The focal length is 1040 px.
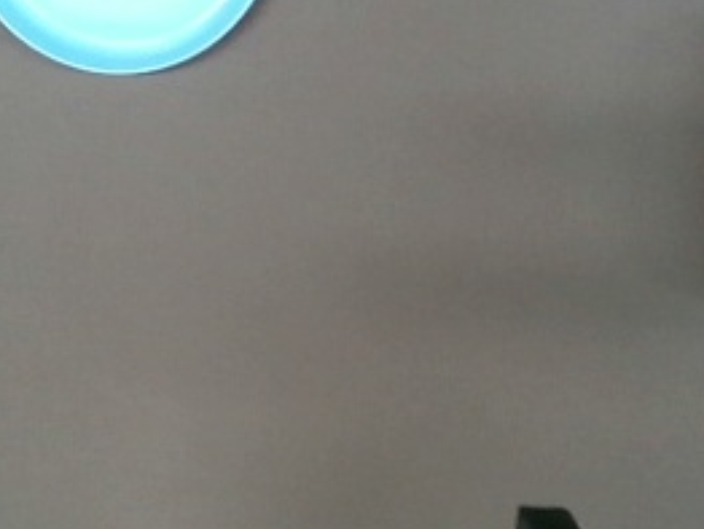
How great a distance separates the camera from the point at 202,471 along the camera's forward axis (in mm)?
680

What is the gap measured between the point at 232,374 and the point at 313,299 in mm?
71

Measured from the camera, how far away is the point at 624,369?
2.210ft

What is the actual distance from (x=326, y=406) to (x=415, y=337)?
7.2 centimetres

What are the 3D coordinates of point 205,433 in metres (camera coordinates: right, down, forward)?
(-0.095, 0.107, 0.673)

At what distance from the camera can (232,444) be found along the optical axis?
0.68 metres

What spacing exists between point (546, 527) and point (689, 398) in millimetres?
566

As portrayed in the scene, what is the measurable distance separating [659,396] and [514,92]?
0.706 feet

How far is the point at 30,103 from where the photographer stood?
0.61 m

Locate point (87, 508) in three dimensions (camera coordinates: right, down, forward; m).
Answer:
(-0.174, 0.159, 0.684)

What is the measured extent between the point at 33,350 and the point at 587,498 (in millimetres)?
366

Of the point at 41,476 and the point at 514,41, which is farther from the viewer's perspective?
the point at 41,476

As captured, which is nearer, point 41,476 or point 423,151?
point 423,151

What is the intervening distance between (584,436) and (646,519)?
2.82 inches

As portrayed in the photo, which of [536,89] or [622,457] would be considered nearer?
[536,89]

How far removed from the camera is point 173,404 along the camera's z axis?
66.7cm

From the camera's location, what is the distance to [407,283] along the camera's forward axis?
25.69 inches

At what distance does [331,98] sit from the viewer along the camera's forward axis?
2.032 ft

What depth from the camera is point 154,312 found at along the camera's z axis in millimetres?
650

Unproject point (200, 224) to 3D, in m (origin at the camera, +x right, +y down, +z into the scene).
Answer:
(-0.094, -0.025, 0.637)

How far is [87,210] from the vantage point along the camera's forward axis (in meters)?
0.63
